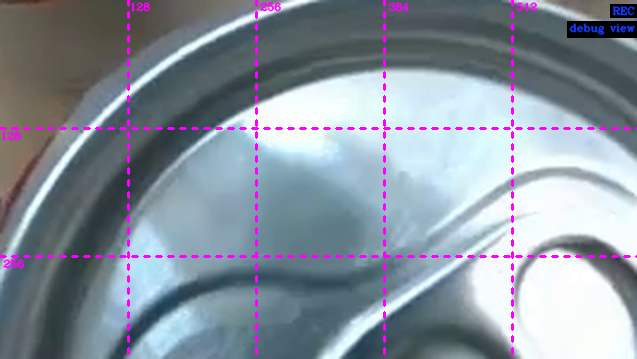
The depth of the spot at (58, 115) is 6.5 inches.
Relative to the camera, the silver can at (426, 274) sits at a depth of 2.4 inches.
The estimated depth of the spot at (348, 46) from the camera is 2.7 inches.
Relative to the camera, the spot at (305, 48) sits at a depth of 2.7 inches.
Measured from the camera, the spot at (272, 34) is 2.6 inches away.
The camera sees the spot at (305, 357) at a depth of 2.3 inches.
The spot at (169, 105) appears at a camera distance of 2.6 inches.
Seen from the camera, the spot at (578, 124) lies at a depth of 2.7 inches.
